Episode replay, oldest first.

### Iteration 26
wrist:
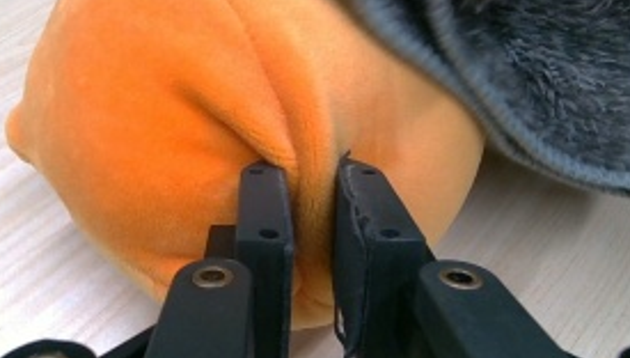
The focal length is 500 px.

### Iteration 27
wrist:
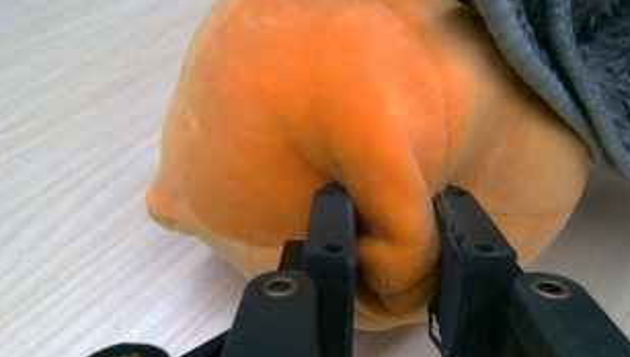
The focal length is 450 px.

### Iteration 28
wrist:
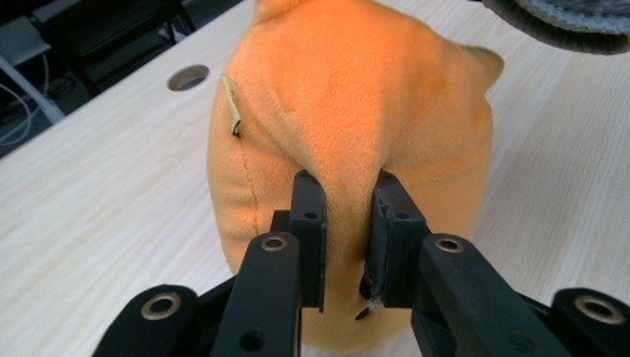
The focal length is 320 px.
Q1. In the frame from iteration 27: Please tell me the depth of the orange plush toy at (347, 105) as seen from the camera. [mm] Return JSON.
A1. {"value_mm": 86}

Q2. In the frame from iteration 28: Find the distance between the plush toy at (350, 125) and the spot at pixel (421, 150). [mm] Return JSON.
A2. {"value_mm": 35}

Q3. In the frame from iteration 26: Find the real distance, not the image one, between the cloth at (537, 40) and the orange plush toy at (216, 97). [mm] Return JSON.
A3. {"value_mm": 108}

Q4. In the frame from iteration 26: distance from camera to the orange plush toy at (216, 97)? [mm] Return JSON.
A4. {"value_mm": 91}

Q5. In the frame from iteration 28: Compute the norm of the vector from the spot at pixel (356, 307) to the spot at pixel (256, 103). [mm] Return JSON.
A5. {"value_mm": 69}

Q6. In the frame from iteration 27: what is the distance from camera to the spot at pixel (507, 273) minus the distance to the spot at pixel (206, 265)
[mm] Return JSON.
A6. {"value_mm": -109}

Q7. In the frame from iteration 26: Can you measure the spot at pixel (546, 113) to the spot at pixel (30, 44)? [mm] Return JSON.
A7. {"value_mm": 243}

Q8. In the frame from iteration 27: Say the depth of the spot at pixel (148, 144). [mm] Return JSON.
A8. {"value_mm": 227}

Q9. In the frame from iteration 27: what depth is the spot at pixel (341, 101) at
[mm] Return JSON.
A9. {"value_mm": 87}

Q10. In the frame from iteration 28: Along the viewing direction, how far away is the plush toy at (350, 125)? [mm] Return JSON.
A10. {"value_mm": 91}

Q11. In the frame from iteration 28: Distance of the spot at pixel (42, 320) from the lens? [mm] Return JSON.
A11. {"value_mm": 207}

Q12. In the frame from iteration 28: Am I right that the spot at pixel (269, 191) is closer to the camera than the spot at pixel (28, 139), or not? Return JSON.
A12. {"value": true}

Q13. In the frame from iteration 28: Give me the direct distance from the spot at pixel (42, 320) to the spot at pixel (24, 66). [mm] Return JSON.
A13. {"value_mm": 1819}

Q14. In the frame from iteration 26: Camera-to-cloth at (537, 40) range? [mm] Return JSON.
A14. {"value_mm": 154}

